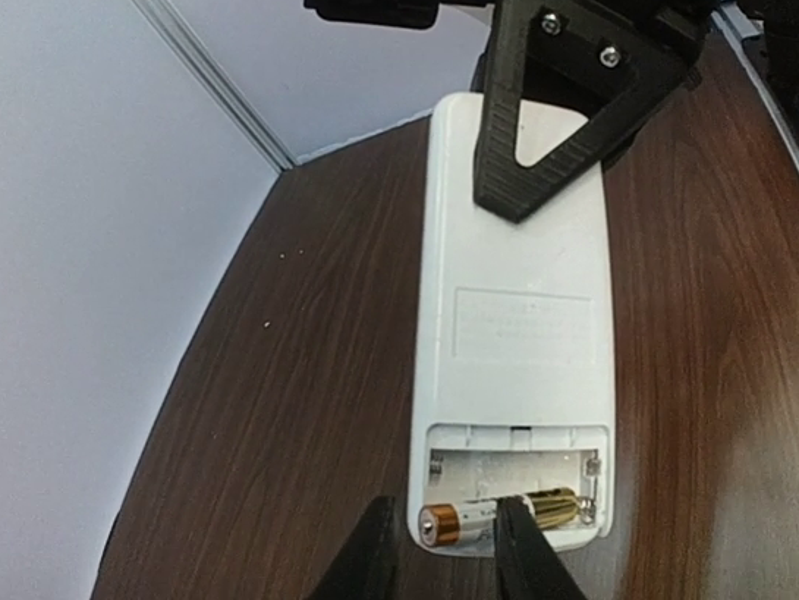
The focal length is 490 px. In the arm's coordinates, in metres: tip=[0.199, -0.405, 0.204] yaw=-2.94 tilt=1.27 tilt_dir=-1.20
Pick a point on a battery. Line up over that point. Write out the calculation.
Battery: pixel (464, 522)
Spot straight below the gripper: (471, 529)
Offset right in the image ≈ -0.002 m
Offset up in the image ≈ 0.002 m
Image right, in the arm's axes = (cos(yaw), sin(yaw)) = (cos(-2.94), sin(-2.94)) = (-0.980, -0.200)
Image up, in the arm's axes = (-sin(yaw), cos(yaw)) = (0.200, -0.980)
Move = offset right * image right + offset up * image up = -0.002 * (-0.980, -0.200) + 0.002 * (0.200, -0.980) = (0.002, -0.002) m
New position = tip + move = (0.199, -0.405) + (0.002, -0.002) = (0.201, -0.407) m
Length of the move = sqrt(0.002^2 + (-0.002)^2) = 0.003 m
Already lined up (within 0.02 m)? 0.003 < 0.02, so yes
